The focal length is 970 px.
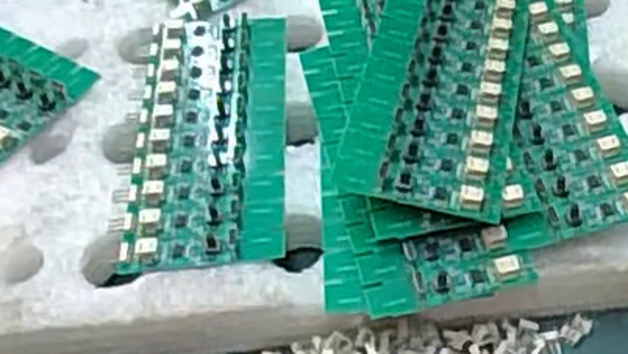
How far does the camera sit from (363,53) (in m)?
0.411

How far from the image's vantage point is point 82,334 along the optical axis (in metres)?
0.378

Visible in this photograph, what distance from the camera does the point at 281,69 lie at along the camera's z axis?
0.451 metres

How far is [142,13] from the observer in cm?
48.2

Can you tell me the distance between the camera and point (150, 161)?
0.414 m

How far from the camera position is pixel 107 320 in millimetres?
374

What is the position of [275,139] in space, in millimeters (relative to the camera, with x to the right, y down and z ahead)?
(-16, -16, 423)

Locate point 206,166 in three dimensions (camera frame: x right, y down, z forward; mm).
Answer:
(-44, -5, 411)

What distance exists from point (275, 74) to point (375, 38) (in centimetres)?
5.9

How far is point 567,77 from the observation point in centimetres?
40.0

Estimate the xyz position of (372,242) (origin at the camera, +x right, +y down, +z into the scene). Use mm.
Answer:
(22, 24, 364)

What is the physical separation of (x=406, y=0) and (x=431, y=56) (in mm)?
39

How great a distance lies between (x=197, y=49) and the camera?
454mm

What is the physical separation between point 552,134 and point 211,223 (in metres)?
0.141

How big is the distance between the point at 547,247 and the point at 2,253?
0.698ft

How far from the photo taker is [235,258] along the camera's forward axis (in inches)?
15.16
